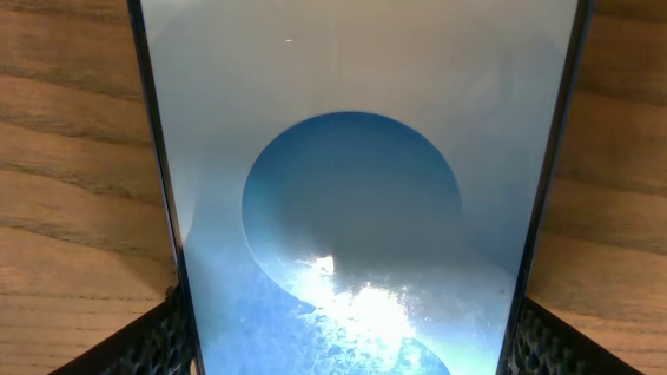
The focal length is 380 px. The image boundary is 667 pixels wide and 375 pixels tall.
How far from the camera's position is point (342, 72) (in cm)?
6.5

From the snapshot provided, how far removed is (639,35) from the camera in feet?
0.222

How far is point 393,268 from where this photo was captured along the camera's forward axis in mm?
80

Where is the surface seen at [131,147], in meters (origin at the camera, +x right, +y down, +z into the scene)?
(-0.042, -0.008, 0.082)

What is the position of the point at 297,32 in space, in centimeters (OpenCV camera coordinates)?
(-0.6, -2.5, 6.3)

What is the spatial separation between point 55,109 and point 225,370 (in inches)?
2.71

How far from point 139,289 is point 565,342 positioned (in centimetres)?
9.5

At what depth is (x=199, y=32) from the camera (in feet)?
0.210

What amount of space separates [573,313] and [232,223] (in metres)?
0.085

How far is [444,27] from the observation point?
0.201ft

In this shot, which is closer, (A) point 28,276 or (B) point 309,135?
(B) point 309,135

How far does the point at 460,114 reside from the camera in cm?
6.7

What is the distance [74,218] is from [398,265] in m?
0.073

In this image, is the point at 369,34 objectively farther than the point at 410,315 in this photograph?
No

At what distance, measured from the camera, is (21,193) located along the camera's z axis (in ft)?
0.285

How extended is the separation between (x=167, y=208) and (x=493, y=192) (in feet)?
0.211

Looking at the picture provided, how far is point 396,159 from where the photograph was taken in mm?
71

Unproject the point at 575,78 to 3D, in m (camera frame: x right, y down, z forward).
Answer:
(0.047, -0.021, 0.071)

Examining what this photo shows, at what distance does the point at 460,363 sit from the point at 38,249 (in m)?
0.103

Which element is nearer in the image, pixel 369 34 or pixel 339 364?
pixel 369 34

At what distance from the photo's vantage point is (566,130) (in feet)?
0.247
